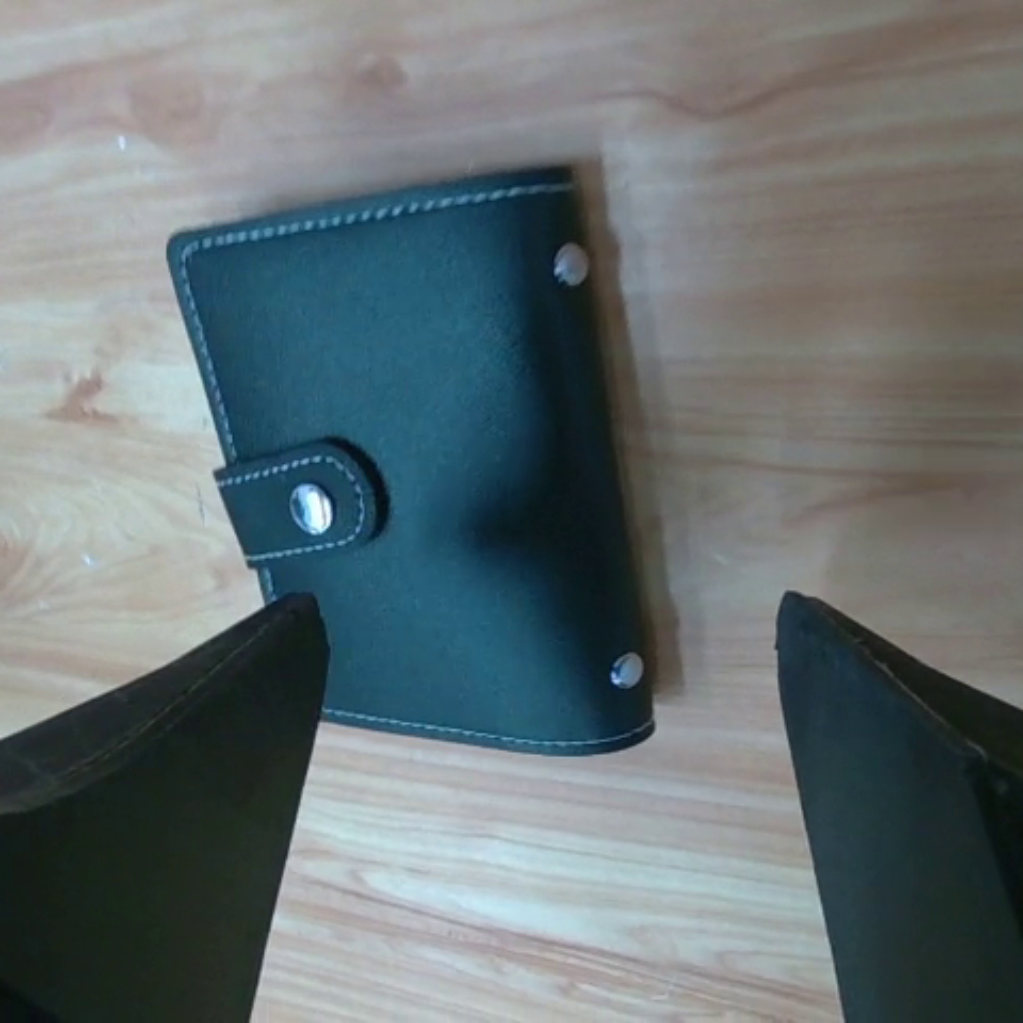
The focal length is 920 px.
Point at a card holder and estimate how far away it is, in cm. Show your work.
Location: (386, 310)
Endpoints: (369, 197), (465, 743)
Size in pixels = sqrt((465 - 369)^2 + (743 - 197)^2) = 554 px
Physical size: about 10.2 cm
Depth = focal length * physical size / size in pixels = 920 * 10.2 / 554 = 16.9 cm
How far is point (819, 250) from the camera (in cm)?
14.3
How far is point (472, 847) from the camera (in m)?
0.218
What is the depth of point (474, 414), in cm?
15.7
